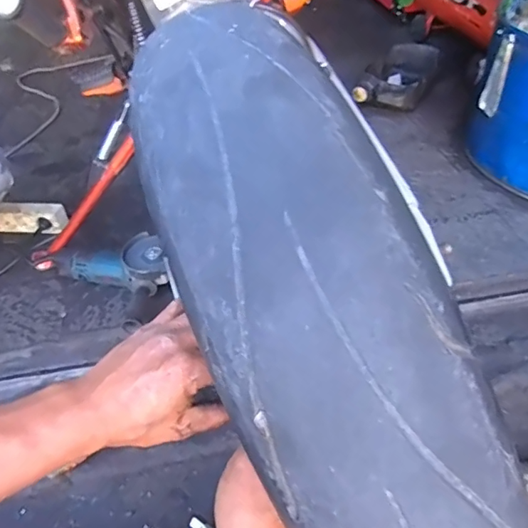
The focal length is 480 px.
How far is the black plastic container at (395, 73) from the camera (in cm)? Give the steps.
Edge pixels: (353, 97), (438, 49)
True size ≈ 28.6 cm
Apparent size = sqrt((438 - 353)^2 + (97 - 49)^2) = 98 px
Distance from the camera = focal length * true size / apparent size = 480 * 28.6 / 98 = 140.1 cm
